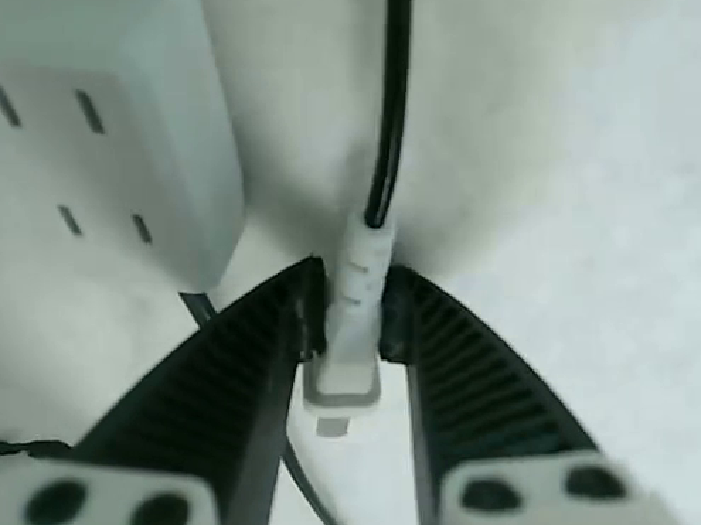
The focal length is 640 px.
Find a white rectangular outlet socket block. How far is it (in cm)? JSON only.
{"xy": [87, 70], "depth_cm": 7.4}
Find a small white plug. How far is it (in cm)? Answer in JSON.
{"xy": [342, 388], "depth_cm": 11.8}
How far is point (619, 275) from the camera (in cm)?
10.6
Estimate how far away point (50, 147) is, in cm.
8.6
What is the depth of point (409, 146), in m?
0.10
